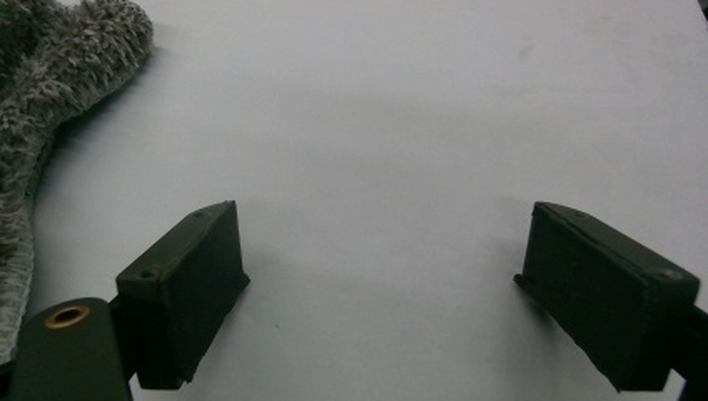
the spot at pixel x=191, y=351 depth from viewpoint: 7 centimetres
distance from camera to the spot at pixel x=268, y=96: 14 centimetres
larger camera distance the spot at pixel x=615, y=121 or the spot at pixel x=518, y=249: the spot at pixel x=615, y=121
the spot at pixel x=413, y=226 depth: 11 centimetres
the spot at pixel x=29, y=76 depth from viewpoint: 11 centimetres
